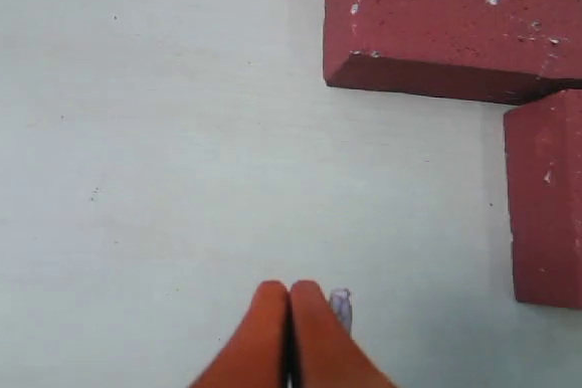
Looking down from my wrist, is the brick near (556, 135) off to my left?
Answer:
No.
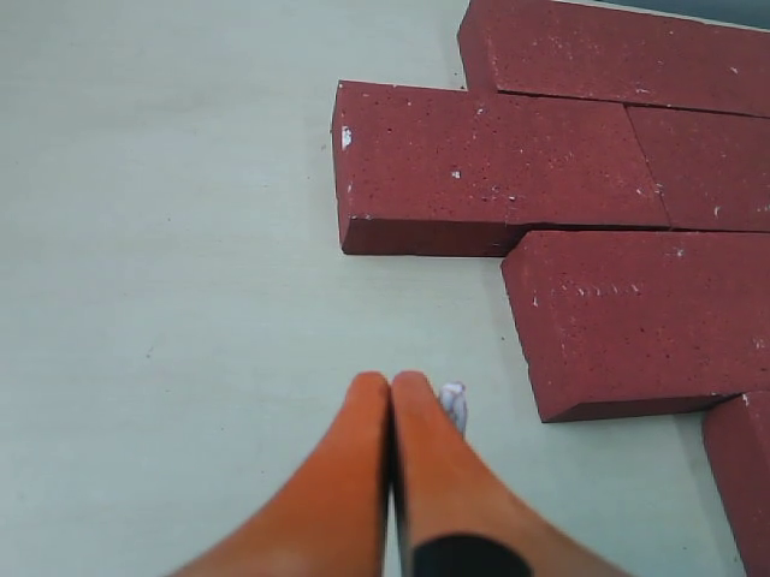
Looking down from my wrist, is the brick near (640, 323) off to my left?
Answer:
No.
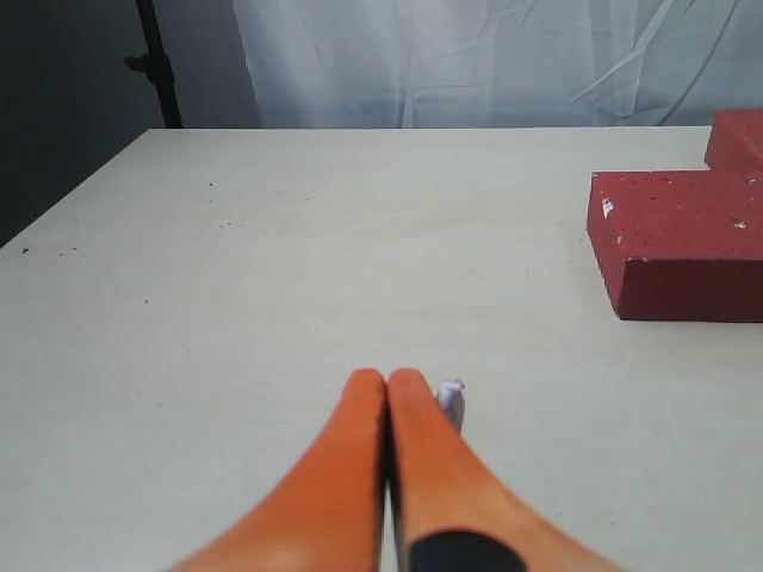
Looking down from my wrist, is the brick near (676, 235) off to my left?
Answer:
No.
